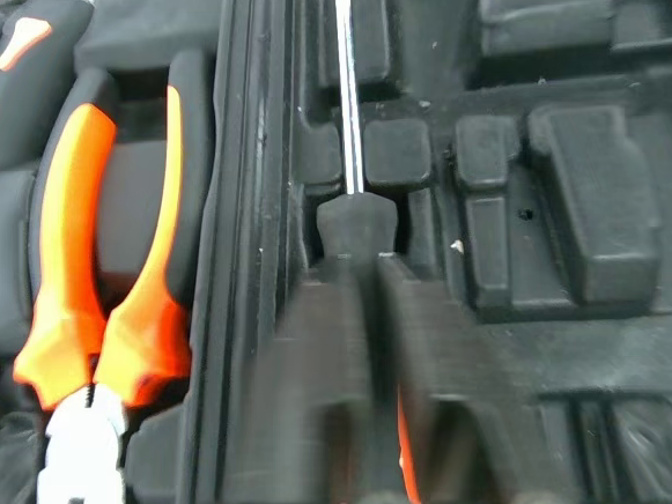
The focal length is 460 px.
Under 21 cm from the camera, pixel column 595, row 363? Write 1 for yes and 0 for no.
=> 1
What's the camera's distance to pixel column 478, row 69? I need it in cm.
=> About 13.0 cm
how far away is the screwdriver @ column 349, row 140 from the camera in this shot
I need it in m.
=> About 0.119 m
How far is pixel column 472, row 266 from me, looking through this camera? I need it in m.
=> About 0.105 m
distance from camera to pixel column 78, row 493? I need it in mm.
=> About 99 mm
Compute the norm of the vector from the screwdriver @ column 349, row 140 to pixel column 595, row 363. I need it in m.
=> About 0.079 m
